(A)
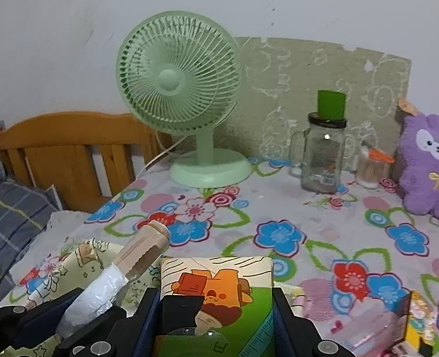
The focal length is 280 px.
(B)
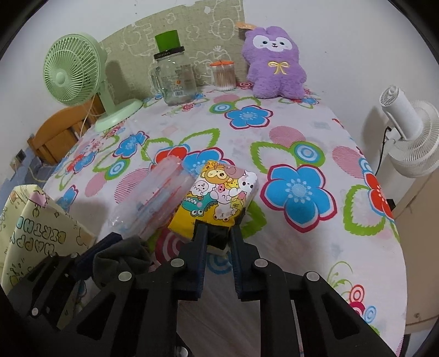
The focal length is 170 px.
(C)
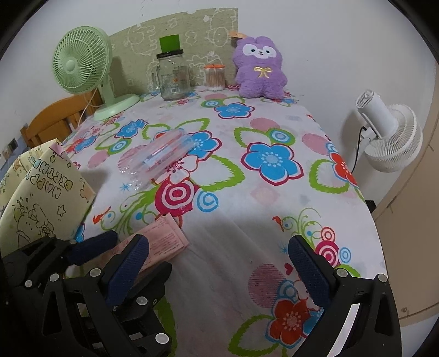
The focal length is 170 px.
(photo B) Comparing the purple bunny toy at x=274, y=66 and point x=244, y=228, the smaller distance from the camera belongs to point x=244, y=228.
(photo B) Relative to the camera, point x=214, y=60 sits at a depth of 38 centimetres.
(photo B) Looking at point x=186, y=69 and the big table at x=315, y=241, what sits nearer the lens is the big table at x=315, y=241.
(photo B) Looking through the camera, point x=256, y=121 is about 26 centimetres away.
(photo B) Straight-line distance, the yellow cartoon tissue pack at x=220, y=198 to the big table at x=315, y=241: 9 centimetres.
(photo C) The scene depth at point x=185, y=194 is 18 centimetres.
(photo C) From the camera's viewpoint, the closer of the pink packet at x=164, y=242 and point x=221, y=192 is the pink packet at x=164, y=242.
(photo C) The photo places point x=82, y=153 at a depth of 27 centimetres.
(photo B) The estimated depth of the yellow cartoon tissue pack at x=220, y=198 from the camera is 13 centimetres.
